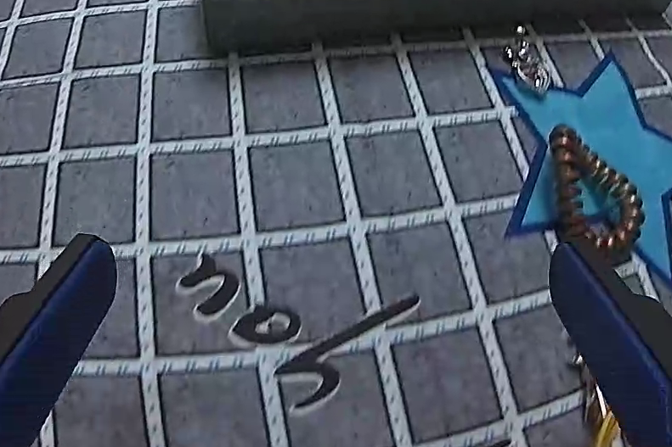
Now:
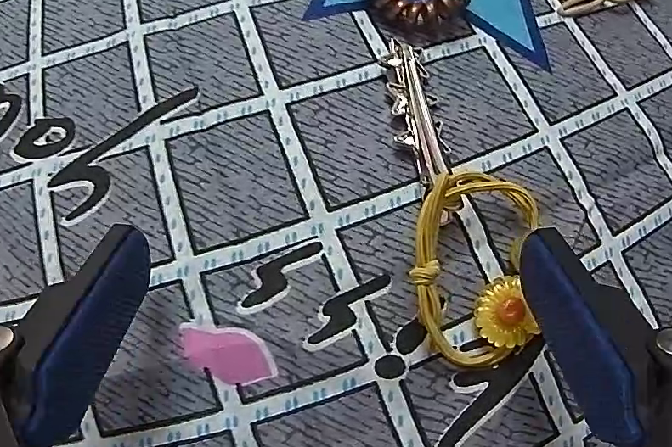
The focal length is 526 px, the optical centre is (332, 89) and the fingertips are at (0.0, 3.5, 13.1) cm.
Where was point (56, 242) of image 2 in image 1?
[285, 427]
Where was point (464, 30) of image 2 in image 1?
[625, 257]
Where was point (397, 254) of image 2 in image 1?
out of view
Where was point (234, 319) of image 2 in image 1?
out of view
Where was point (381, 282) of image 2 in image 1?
out of view
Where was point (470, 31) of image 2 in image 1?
[628, 257]
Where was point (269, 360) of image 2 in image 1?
out of view
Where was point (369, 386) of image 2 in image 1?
out of view
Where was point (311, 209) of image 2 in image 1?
[505, 411]
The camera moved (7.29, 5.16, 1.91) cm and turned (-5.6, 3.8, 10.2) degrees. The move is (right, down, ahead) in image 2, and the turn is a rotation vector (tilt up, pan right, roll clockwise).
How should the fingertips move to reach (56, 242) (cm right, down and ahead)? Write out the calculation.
Same point in image 1: (285, 427)
Lens distortion: too large to triangulate
Estimated depth ~ 13.2 cm
Right of the camera ~ -8.0 cm
Down from the camera ~ 4.4 cm
Offset = (right, down, depth) - fingertips = (-8.0, 4.4, 13.2) - (0.0, 3.5, 13.1) = (-8.0, 0.9, 0.1) cm
Between the fingers? no
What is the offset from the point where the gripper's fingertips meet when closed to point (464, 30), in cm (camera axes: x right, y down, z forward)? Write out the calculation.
Same point in image 1: (625, 257)
Lens distortion: too large to triangulate
Estimated depth ~ 18.4 cm
Right of the camera = (x - centre x) * depth / focal length = (464 - 332) * 18.4 / 526 = 4.6 cm
Down from the camera = (y - centre y) * depth / focal length = (30 - 89) * 18.4 / 526 = -2.1 cm
Offset = (right, down, depth) - fingertips = (4.6, -2.1, 18.4) - (0.0, 3.5, 13.1) = (4.6, -5.6, 5.3) cm
Between the fingers? no
